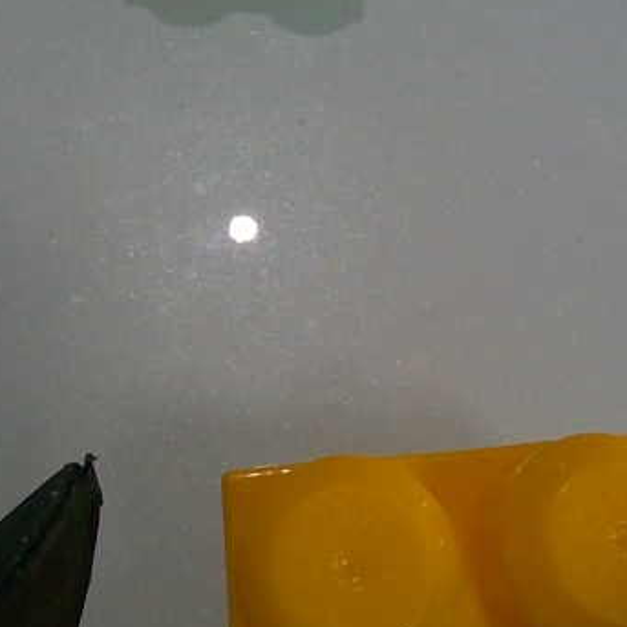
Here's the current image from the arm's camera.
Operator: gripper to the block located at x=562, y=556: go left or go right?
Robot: right
